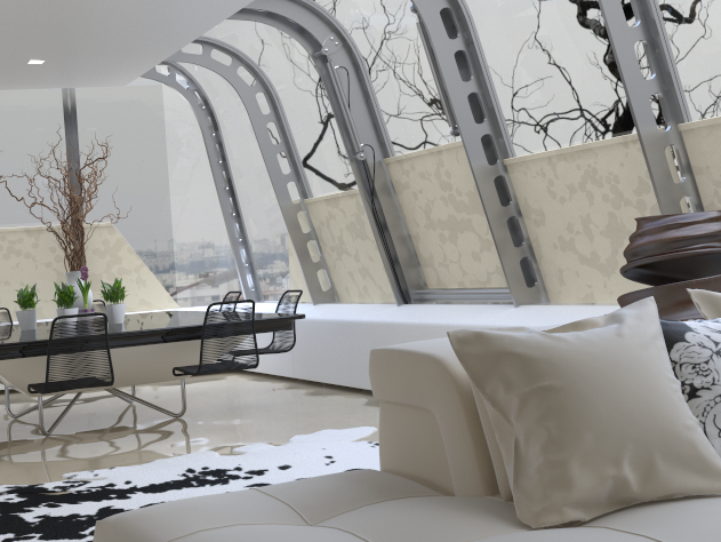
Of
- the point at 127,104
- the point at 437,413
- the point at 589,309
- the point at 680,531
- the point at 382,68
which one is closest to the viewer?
the point at 680,531

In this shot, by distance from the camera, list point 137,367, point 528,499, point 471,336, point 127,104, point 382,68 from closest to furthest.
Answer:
point 528,499, point 471,336, point 137,367, point 382,68, point 127,104

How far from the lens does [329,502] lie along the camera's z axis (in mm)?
2745

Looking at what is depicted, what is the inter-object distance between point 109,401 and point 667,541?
7.56m

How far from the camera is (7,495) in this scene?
5314mm

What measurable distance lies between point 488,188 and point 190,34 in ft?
8.34

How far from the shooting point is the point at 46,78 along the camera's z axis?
343 inches

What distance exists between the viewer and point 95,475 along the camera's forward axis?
18.8ft

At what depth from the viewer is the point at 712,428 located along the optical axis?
265 cm

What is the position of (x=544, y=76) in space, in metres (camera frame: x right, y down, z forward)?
(1.16, -1.23, 6.42)

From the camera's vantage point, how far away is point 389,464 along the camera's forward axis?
319 centimetres

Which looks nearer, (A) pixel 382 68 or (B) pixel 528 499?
(B) pixel 528 499

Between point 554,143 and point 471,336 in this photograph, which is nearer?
point 471,336

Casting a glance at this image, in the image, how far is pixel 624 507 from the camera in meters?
2.48

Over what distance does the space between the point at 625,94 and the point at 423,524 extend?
367cm

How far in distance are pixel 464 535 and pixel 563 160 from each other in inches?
174

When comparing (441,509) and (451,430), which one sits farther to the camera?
(451,430)

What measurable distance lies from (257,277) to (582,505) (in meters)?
9.13

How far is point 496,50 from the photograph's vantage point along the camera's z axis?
6.70 meters

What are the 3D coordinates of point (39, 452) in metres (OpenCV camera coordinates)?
(-2.14, 1.20, 6.67)

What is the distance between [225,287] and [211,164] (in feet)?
4.90

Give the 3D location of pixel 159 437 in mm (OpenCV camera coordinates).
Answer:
(-1390, 1148, 6965)

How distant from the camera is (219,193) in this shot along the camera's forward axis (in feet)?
35.7
